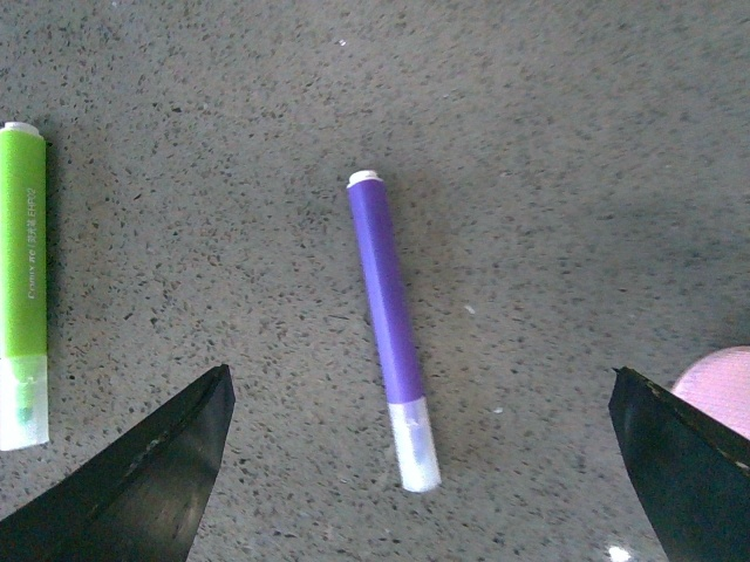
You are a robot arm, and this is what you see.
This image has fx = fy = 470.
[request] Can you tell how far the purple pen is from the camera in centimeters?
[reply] 18.6
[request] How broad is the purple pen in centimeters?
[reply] 1.5
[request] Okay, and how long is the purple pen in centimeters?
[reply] 13.1
